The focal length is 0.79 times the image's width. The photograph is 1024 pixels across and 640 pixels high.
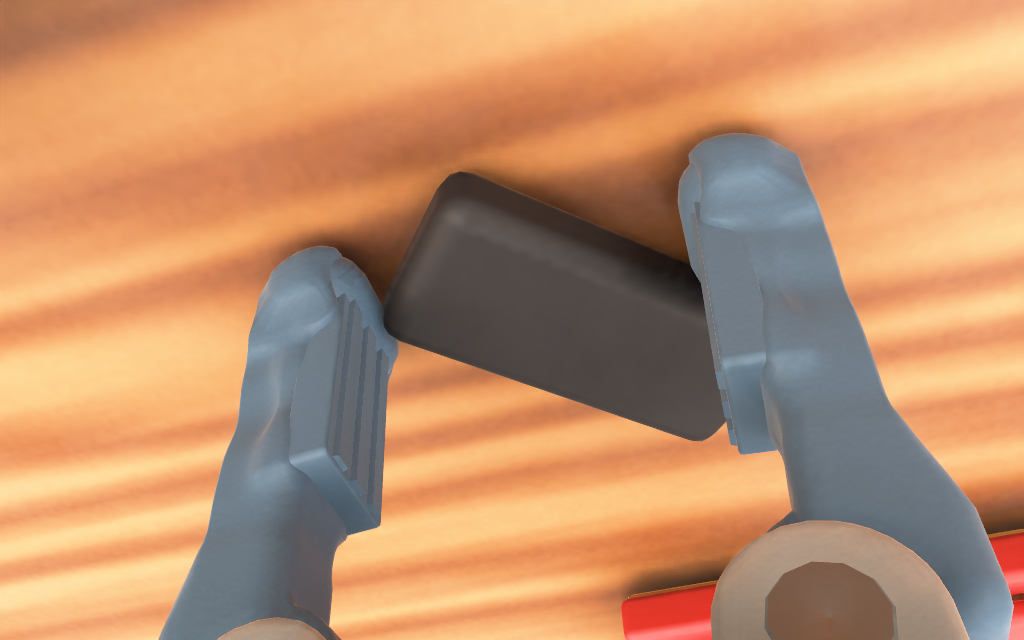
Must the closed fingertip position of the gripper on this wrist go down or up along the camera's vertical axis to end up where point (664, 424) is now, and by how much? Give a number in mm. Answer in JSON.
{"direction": "down", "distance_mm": 26}

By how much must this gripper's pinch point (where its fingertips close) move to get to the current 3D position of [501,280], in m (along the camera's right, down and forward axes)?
(-0.004, 0.004, -0.009)

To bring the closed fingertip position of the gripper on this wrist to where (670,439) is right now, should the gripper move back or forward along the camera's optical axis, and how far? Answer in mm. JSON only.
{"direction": "forward", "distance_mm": 31}

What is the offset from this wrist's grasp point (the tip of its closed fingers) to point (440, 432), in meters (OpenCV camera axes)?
(-0.016, 0.030, 0.030)

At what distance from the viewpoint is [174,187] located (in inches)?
4.62

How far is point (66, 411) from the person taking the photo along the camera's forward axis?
0.148 m

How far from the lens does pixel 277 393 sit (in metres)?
0.105

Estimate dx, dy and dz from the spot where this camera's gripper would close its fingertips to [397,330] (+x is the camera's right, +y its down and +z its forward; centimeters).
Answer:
(-1.9, 1.1, -0.3)

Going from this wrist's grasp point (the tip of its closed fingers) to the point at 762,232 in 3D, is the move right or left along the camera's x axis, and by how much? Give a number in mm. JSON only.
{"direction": "right", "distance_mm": 28}

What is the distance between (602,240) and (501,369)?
0.025m

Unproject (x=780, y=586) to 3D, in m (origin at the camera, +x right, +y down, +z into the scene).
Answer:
(0.021, 0.021, 0.064)

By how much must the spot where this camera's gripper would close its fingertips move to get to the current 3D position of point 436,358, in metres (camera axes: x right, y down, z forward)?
(-0.015, 0.016, 0.017)

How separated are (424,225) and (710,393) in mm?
52

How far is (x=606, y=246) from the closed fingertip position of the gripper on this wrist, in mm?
13

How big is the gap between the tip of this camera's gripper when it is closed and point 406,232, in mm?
19

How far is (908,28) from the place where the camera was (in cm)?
10.3

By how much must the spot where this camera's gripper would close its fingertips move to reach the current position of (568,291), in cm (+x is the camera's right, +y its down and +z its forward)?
(0.6, 0.5, -0.8)

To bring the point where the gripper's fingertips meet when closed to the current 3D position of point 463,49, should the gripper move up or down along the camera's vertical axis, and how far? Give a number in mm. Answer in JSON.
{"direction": "up", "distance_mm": 25}

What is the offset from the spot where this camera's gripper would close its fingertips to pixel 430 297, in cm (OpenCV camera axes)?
(-1.4, 0.6, -0.7)
